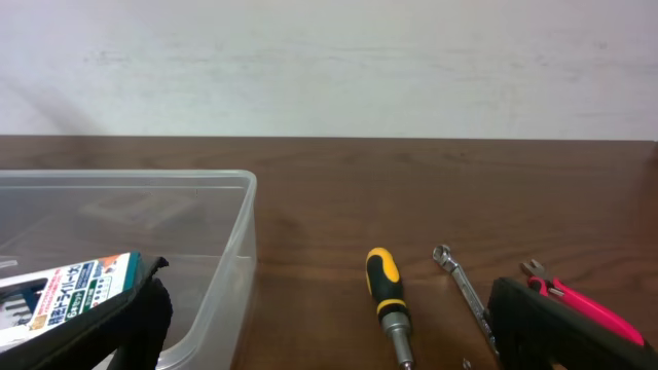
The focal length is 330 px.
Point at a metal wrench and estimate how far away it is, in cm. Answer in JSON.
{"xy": [442, 256], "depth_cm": 33.9}
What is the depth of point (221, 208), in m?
0.298
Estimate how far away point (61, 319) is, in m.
0.255
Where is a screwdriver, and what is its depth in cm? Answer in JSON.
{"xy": [382, 273], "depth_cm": 28.8}
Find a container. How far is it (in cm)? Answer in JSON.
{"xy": [80, 215], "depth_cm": 31.3}
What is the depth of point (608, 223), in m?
0.393
